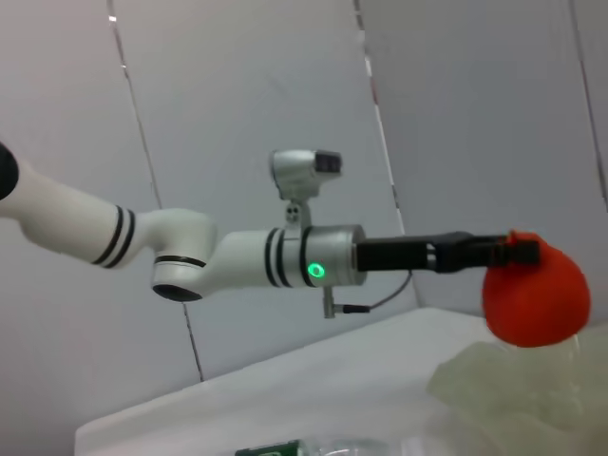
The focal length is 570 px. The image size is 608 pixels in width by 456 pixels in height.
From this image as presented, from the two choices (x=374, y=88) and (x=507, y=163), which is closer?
(x=507, y=163)

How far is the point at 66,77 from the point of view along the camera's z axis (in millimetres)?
823

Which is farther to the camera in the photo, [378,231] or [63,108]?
[378,231]

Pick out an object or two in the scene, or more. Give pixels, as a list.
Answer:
- orange (535, 302)

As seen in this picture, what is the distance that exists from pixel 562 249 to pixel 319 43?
511 millimetres

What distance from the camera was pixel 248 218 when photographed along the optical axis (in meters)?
0.924

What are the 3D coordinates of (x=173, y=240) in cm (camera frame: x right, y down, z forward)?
(-13.8, 1.1, 58.1)

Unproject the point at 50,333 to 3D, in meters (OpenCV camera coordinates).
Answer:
(-0.363, 0.146, 0.813)

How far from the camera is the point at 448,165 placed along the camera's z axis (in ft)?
2.890

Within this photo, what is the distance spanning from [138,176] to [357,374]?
429 mm

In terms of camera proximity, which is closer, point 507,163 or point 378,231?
point 507,163

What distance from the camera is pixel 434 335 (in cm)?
85.9

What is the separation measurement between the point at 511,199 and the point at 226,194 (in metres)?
0.425

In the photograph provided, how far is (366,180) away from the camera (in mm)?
1005

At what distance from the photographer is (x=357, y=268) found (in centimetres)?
51.4

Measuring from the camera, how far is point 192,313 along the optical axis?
88.9cm

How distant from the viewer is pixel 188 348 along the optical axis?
88.6 centimetres

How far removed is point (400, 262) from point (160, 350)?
501 mm
